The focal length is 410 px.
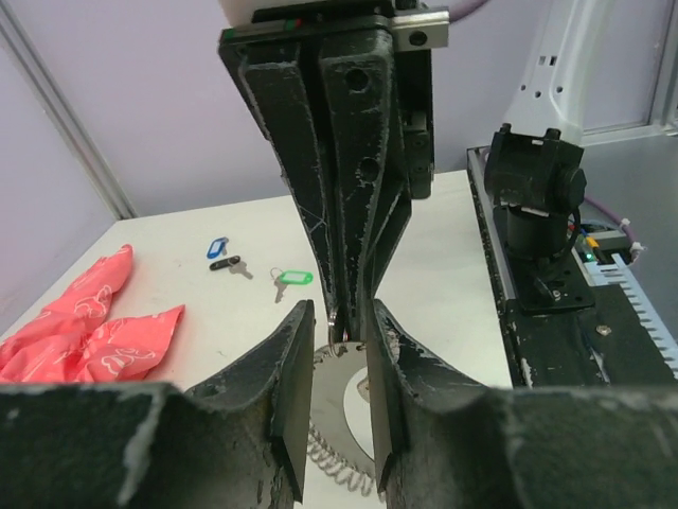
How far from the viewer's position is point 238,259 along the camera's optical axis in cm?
62.1

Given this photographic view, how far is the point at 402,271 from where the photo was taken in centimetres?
51.7

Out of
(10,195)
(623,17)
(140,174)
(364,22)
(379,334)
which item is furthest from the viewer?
(140,174)

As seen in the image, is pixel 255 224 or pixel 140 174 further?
pixel 140 174

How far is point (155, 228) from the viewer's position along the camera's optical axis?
779 mm

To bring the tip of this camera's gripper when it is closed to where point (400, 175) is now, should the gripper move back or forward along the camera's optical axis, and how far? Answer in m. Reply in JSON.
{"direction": "forward", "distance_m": 0.035}

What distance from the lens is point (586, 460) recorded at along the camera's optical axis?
0.03m

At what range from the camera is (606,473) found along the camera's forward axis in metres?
0.03

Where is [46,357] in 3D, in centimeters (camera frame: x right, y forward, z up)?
(-32.6, 44.5, -11.3)

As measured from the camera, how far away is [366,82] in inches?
5.18

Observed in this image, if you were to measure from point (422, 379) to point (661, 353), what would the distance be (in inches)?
14.88

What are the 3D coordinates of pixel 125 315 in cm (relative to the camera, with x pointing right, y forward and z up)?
(-30.9, 57.6, -8.6)

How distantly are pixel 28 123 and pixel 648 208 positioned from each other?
0.96m

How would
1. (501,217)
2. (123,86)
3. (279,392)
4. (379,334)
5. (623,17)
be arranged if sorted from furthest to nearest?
(123,86) → (623,17) → (501,217) → (379,334) → (279,392)

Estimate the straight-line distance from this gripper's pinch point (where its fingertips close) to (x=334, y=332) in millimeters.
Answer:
31

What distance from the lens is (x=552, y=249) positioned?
0.44 meters

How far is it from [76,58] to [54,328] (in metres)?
0.49

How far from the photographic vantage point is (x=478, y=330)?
0.42 m

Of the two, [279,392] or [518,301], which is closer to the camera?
[279,392]

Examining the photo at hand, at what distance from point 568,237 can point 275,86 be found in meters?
0.43

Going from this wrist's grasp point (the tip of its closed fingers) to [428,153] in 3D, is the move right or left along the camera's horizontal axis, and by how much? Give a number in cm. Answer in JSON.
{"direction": "right", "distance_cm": 3.8}

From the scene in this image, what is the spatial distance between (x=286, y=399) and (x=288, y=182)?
0.10m

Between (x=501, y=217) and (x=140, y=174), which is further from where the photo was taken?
(x=140, y=174)

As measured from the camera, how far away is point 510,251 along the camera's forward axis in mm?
478

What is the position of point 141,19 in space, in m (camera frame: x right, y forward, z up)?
(-0.331, 0.662, 0.379)

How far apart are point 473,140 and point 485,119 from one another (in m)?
0.04

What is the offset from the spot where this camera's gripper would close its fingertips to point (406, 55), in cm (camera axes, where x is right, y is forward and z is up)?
(2.5, 0.6, 9.4)
